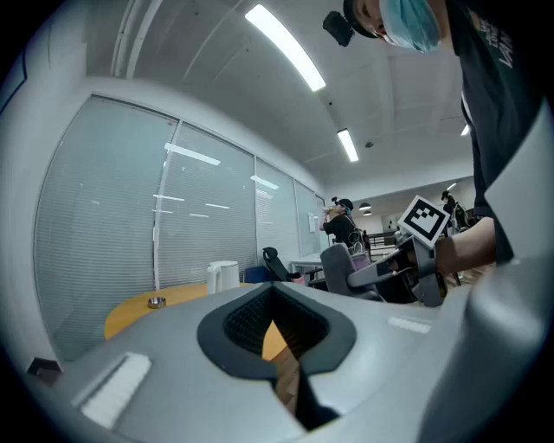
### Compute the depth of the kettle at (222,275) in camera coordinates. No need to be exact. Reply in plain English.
I'd say 0.5 m.

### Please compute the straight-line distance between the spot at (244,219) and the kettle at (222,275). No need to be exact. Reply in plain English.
Estimated: 1.1 m.

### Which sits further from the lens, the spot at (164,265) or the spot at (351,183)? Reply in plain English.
The spot at (351,183) is further.

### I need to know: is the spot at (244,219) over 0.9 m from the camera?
yes

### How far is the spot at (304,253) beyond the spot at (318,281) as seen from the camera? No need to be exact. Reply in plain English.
About 1.3 m further away.

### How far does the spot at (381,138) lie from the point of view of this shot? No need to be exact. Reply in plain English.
About 2.4 m.

